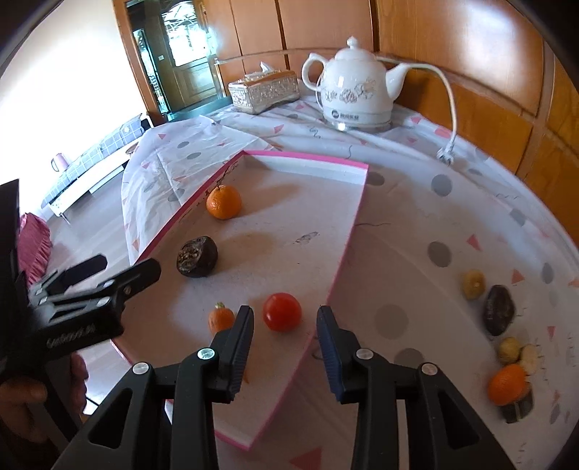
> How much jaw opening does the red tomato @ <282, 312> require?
0.029 m.
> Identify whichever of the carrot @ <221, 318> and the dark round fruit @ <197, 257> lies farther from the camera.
The dark round fruit.
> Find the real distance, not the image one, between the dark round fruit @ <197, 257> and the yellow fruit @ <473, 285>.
0.262 m.
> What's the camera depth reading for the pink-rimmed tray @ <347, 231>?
0.221 m.
